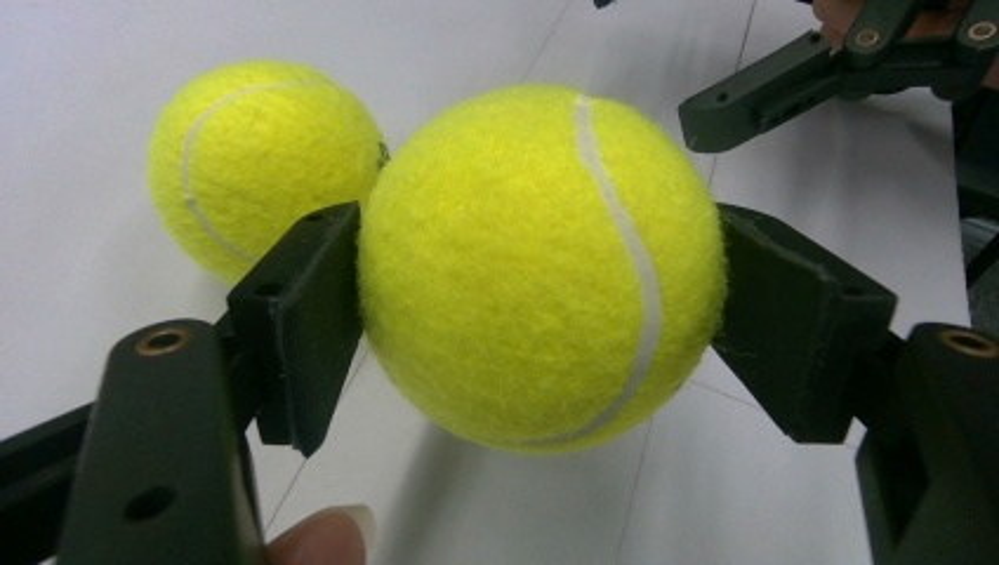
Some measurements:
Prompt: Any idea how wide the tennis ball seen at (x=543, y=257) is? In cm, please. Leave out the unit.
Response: 6.6

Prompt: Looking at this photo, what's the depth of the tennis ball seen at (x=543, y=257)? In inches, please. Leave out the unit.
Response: 3.0

